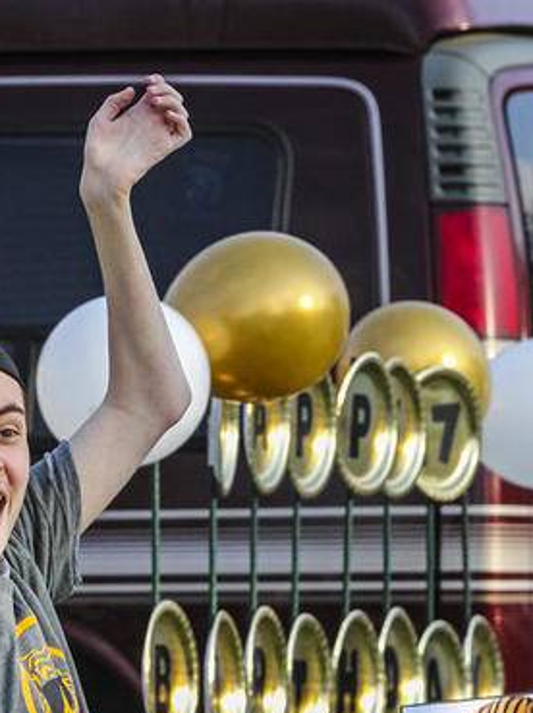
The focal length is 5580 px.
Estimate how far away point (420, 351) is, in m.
10.344
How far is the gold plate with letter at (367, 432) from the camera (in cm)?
1011.7
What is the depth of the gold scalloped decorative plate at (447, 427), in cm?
1042.2
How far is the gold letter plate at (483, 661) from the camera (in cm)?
1111.7
